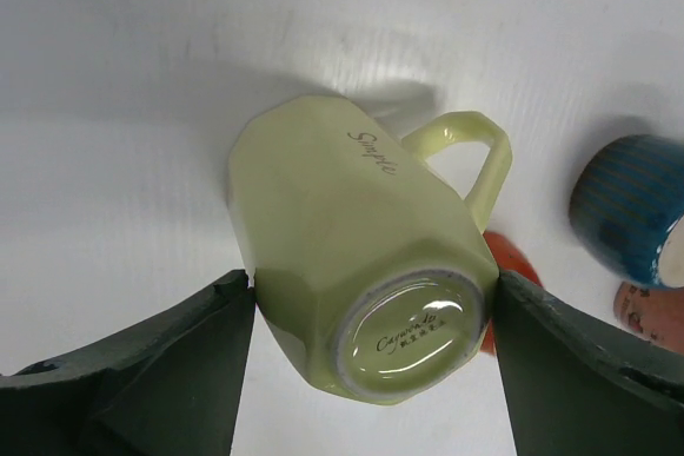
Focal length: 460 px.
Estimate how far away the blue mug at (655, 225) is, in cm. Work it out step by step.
Real span ≈ 8.1 cm
Opposite edges: (642, 285), (674, 140)
Span in the image = sqrt((674 - 642)^2 + (285 - 140)^2) = 148 px
Distance = focal length * real span / span in the image = 460 * 8.1 / 148 = 25.2 cm
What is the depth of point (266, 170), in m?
0.155
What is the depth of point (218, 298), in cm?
11.6
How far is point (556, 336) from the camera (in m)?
0.092
